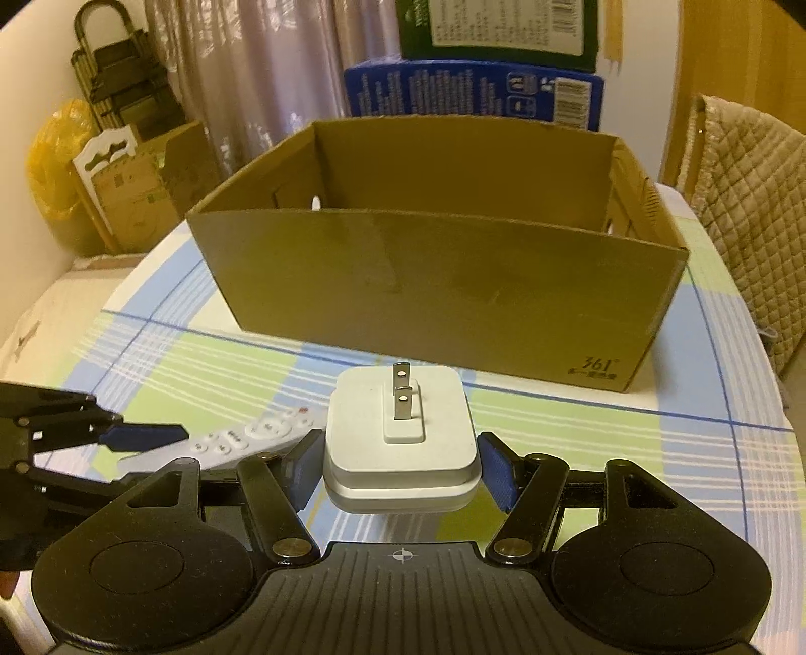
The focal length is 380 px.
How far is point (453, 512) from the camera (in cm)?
21.1
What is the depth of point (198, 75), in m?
1.23
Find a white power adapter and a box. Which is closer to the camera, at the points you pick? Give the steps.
White power adapter: at (401, 449), depth ≈ 12.1 cm
Box: at (510, 246), depth ≈ 18.8 cm
Comparison: 12.1 < 18.8
Closer to the camera: white power adapter
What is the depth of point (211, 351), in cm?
32.4
